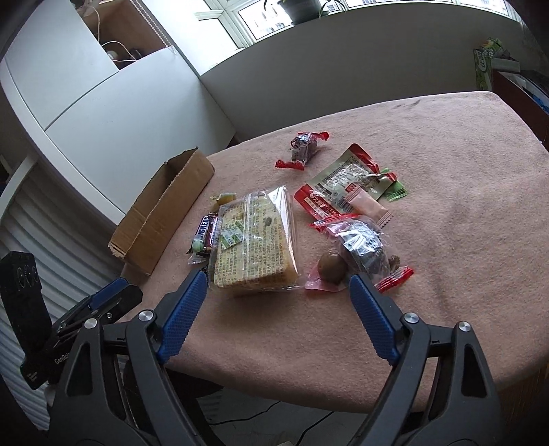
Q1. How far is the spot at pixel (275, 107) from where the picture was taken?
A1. Approximately 30.9 in

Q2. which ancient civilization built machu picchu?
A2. machu picchu was built by the inca in the 15th century.

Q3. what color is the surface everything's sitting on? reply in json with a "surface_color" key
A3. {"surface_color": "pinkish brown"}

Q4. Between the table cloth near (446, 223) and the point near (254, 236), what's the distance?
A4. Approximately 7.2 in

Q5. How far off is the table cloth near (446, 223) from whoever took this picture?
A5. Approximately 5.6 in

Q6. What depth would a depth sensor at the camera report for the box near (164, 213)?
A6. Approximately 12.9 in

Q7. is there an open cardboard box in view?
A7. yes, there is

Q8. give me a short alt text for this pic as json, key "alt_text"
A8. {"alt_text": "a black robot gripper with blue pads over a table of plastic-wrapped packets"}

